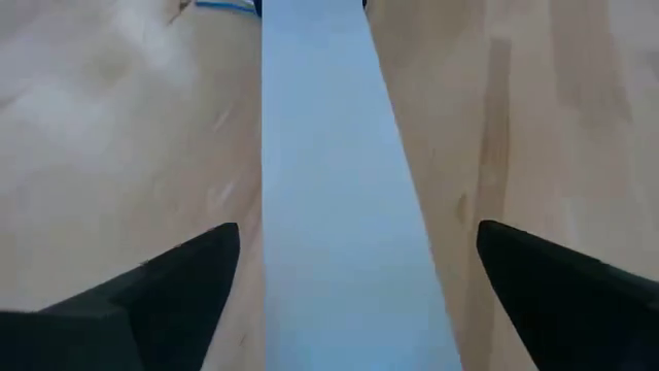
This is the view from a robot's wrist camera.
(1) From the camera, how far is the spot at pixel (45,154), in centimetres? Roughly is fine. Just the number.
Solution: 18
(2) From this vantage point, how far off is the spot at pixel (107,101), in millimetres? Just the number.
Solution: 196
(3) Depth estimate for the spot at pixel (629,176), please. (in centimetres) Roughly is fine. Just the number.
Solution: 18
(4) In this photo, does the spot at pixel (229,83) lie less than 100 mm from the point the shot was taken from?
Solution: No
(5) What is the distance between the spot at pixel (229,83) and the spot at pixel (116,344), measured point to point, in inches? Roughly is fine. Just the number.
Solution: 7
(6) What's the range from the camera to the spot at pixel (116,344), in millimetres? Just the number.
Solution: 56
